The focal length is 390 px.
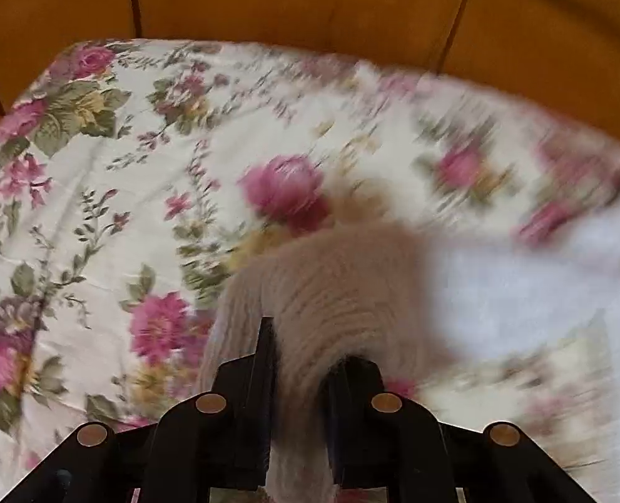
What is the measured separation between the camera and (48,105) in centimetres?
24.8

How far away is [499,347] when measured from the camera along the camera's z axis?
0.217m

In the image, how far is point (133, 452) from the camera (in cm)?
6.5

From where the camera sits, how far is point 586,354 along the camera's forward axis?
22.4 centimetres

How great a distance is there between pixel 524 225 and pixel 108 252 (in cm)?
29.8

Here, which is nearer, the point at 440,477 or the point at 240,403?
the point at 440,477

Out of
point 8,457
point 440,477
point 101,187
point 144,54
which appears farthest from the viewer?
point 144,54

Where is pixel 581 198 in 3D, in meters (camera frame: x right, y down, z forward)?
(0.259, -0.048, 0.299)

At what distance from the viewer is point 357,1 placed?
1.176 ft

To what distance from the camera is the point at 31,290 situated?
0.185 metres

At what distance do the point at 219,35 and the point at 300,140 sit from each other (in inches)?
9.67

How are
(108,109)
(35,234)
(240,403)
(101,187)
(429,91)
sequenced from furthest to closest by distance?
1. (429,91)
2. (108,109)
3. (101,187)
4. (35,234)
5. (240,403)

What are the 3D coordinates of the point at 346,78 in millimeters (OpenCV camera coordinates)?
(35, -164, 339)

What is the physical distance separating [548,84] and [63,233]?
1.768ft

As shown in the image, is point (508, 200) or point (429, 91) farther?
point (429, 91)

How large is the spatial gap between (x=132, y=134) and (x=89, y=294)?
0.406 feet

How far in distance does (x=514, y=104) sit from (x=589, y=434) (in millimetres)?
351

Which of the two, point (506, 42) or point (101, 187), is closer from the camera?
point (101, 187)

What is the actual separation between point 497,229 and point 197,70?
0.279 m

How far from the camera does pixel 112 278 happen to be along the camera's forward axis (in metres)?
0.202

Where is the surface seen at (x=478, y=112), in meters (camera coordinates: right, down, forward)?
(0.167, -0.135, 0.337)

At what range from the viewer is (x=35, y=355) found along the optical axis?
0.564ft

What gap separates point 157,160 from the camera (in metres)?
0.244
